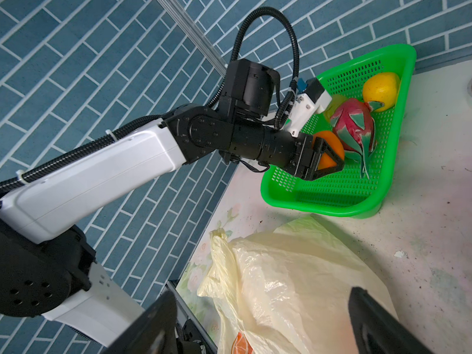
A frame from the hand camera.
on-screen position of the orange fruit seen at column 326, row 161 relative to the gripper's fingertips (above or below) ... above
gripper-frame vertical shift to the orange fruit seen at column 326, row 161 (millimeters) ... down by 26
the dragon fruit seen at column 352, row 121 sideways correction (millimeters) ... right by 195
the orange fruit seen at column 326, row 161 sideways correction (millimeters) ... right by 113
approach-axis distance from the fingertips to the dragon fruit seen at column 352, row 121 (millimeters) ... 357
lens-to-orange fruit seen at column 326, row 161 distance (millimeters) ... 325
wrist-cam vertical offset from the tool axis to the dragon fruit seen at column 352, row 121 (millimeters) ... up by 14
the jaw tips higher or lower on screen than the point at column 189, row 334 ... higher
